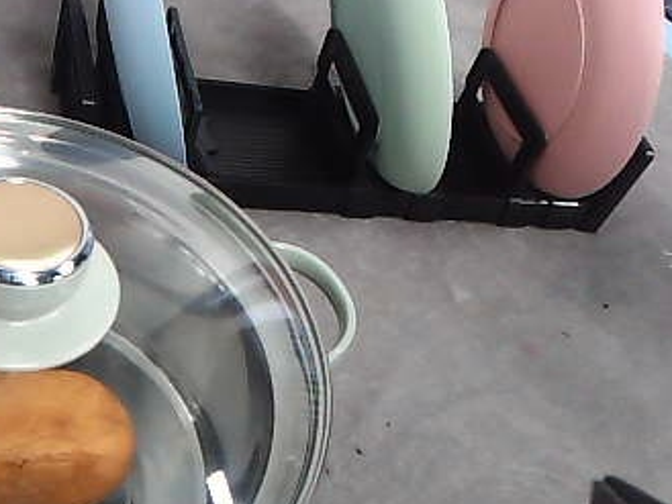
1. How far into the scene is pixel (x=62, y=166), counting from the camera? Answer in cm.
40.3 cm.
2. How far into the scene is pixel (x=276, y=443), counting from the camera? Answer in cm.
33.9 cm.
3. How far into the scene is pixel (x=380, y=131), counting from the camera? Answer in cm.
61.2 cm.
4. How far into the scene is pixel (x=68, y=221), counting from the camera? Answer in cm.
28.8 cm.
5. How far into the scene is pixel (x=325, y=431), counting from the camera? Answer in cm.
33.7 cm.
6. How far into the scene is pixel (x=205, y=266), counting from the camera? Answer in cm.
40.1 cm.
